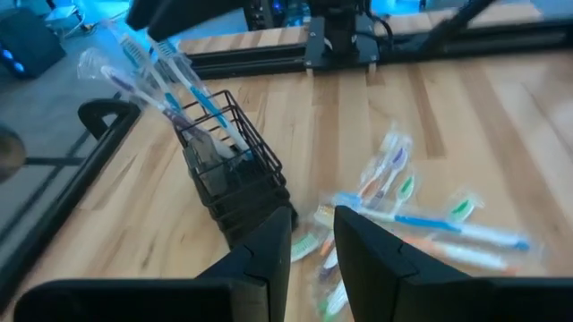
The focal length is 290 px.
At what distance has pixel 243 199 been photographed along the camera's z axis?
30.8 centimetres

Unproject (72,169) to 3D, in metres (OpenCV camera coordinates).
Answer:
(-1.346, 0.036, 1.784)

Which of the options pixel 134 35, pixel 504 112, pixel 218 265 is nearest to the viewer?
pixel 218 265

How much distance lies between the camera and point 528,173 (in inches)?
12.48

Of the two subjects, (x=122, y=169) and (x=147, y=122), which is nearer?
(x=122, y=169)

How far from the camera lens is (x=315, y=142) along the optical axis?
1.327 feet

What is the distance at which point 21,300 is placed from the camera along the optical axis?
3.5 centimetres

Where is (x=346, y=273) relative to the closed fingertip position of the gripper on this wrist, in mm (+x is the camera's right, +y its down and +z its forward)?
(8, 15, -20)

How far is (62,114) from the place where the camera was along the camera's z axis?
2.247 meters

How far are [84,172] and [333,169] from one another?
1.194ft

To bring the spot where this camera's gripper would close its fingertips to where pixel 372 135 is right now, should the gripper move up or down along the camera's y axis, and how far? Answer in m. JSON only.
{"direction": "up", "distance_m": 0.058}

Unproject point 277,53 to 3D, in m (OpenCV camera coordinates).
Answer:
(-0.020, -0.212, 0.555)

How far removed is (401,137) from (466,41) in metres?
0.237

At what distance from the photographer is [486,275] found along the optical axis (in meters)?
0.257

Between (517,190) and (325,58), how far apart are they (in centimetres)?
33.6

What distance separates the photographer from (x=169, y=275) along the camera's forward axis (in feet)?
1.015

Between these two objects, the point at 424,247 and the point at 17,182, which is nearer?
the point at 424,247

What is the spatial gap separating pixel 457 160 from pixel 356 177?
122mm

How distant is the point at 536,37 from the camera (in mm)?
449

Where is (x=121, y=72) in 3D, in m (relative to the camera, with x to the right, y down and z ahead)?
(-0.149, -0.081, 0.256)

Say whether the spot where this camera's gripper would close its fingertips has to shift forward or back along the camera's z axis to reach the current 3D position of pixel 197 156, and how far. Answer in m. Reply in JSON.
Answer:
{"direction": "forward", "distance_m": 0.186}

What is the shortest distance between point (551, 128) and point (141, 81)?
474mm

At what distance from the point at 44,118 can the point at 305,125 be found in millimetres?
2680

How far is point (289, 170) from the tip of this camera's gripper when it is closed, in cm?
26.9

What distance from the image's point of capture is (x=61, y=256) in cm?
34.8

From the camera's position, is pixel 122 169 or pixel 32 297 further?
pixel 122 169

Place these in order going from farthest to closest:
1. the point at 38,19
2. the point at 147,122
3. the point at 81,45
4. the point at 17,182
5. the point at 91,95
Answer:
the point at 81,45
the point at 38,19
the point at 91,95
the point at 17,182
the point at 147,122
